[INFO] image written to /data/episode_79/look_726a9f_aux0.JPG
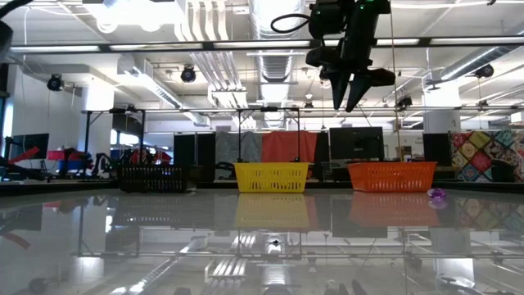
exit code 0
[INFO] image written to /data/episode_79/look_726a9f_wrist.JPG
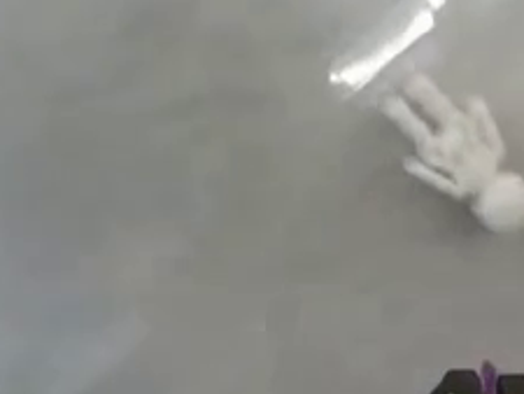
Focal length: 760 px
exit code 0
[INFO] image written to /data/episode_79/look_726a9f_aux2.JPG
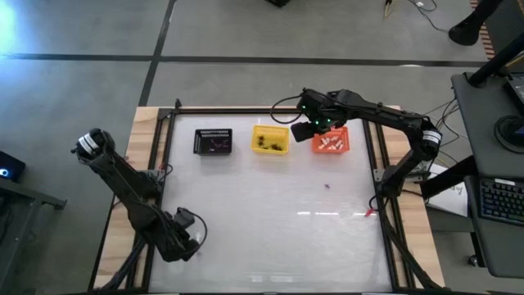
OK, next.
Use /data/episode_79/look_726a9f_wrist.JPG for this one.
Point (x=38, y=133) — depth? 5.6 in
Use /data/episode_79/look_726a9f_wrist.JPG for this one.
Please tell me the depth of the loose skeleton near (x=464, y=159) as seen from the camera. 5.5 in
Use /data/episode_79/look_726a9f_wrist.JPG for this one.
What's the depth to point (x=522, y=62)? 5.6 in
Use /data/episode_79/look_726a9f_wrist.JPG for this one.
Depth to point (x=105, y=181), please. 5.7 in
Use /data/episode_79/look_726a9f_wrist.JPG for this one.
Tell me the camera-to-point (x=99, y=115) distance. 5.6 in
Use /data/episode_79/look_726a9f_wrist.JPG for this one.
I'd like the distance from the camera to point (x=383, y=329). 5.9 in
